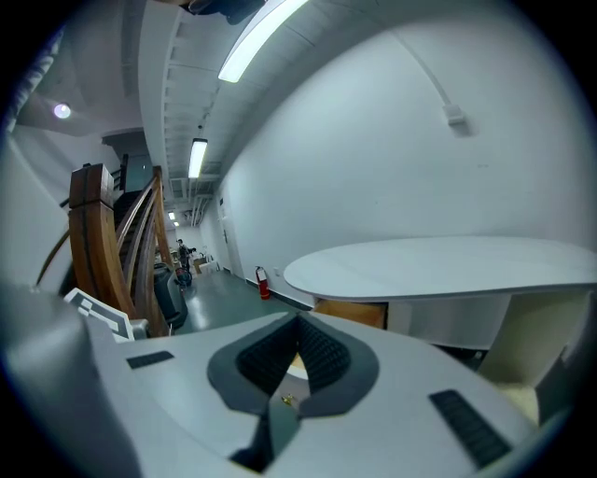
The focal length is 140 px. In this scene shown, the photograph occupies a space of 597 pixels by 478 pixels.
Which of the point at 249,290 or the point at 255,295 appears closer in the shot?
the point at 255,295

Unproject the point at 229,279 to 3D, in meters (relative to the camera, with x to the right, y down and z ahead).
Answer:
(-1.634, 0.918, 3.030)

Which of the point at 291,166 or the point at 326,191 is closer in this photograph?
the point at 326,191

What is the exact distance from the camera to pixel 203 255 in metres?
5.29

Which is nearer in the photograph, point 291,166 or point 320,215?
point 320,215

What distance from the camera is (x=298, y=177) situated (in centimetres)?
112.4

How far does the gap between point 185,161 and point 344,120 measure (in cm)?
294.8

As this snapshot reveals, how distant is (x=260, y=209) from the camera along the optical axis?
1663 mm

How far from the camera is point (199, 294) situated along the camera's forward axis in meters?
2.36

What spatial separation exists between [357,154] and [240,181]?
181.0 cm

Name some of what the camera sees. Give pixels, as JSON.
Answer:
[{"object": "table", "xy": [447, 262]}]

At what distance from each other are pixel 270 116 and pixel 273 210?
3.505 ft

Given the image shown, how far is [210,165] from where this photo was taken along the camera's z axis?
2.53 meters

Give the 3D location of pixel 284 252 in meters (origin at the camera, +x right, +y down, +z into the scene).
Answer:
(-0.168, 0.129, 1.478)

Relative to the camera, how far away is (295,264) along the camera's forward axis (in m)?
0.57

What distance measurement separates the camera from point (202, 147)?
1.52 metres

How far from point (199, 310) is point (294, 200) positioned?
2113 mm

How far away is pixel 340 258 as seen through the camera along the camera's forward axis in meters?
0.55
